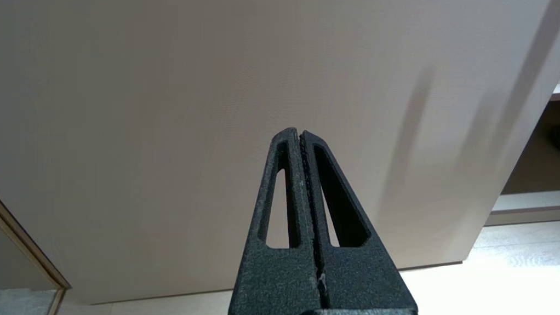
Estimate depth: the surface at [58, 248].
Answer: About 67.5 centimeters
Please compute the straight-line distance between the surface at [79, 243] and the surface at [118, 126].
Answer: About 30.1 centimeters
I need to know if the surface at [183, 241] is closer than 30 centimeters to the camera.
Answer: No
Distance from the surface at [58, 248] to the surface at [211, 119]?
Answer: About 43.0 centimeters
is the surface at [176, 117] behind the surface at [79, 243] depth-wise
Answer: No
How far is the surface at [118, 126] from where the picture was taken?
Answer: About 51.6 centimeters
